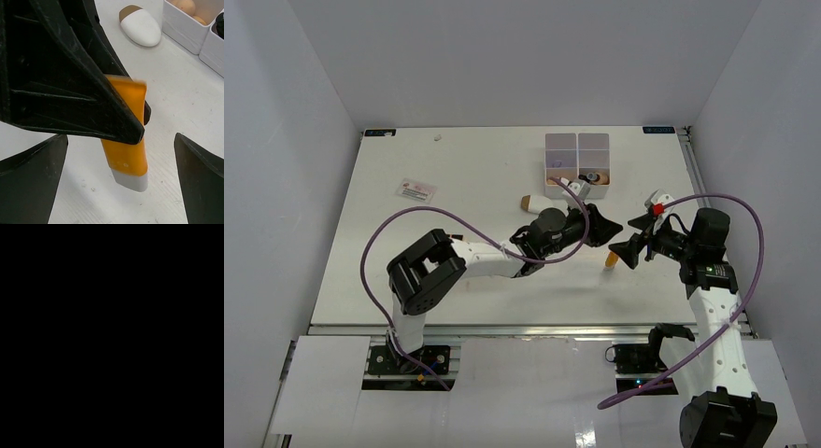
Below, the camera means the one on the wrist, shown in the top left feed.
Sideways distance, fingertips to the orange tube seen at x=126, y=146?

Roughly 5 millimetres right for the orange tube seen at x=126, y=146.

